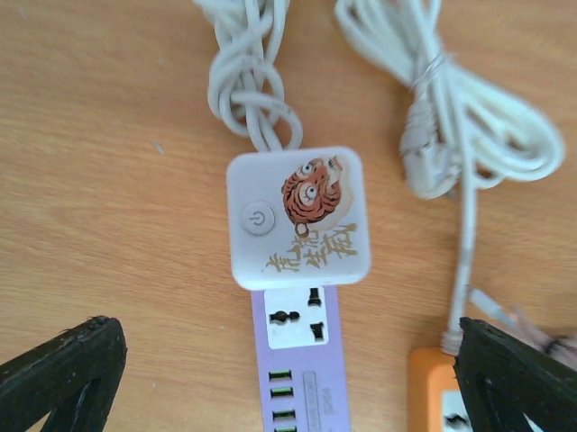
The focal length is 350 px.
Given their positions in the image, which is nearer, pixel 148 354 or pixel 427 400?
pixel 427 400

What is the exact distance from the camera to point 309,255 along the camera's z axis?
0.14 m

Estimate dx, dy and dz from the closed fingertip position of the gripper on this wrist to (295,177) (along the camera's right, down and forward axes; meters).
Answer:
(0.003, -0.048, 0.047)

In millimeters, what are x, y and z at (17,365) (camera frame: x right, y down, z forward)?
(-50, 28, 65)

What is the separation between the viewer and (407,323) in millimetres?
228

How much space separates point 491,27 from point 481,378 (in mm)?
251

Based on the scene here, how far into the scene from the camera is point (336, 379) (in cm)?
19.5

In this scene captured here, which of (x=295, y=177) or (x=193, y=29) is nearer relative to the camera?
(x=295, y=177)

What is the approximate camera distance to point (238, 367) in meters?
0.23

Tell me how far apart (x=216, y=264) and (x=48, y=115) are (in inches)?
5.99

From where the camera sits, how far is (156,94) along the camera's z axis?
0.24 metres

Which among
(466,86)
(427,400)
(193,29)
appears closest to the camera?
(427,400)

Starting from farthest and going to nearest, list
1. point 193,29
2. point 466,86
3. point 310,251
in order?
point 193,29 → point 466,86 → point 310,251

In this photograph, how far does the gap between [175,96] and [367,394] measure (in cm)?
23.3

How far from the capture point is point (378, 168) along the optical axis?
0.769ft

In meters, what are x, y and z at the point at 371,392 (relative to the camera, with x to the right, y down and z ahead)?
(0.055, 0.115, 0.224)

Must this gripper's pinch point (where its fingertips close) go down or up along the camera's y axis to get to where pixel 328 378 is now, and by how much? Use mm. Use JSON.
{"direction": "down", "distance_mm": 58}

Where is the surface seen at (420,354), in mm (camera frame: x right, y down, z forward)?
(84, 88, 218)

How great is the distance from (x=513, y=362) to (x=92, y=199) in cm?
24.0

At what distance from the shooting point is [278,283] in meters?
0.14

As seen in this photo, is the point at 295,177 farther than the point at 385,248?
No

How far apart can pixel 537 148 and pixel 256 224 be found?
7.54 inches

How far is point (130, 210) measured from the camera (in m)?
0.23

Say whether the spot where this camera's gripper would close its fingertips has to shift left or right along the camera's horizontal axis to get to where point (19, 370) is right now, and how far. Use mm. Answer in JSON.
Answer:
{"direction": "left", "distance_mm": 48}

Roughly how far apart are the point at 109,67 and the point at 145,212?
10.3 centimetres

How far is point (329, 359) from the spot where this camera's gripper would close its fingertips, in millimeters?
113

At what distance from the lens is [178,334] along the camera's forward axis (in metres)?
0.23
